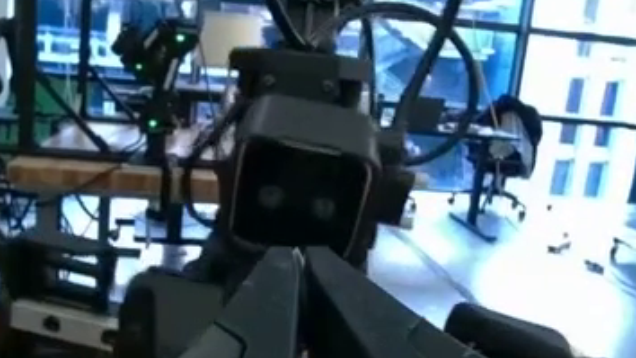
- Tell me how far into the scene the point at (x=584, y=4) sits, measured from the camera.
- The point at (x=584, y=4) sits about 504.3 cm away.
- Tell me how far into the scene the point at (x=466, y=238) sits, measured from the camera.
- The point at (x=466, y=238) sits about 422.0 cm away.
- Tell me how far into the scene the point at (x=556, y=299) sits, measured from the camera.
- The point at (x=556, y=299) sits about 321.8 cm away.
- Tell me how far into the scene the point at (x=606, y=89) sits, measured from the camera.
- The point at (x=606, y=89) sits about 518.4 cm away.
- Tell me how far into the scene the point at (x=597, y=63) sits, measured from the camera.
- The point at (x=597, y=63) sits about 514.1 cm away.
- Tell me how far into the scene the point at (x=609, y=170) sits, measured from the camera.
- The point at (x=609, y=170) sits about 502.6 cm away.
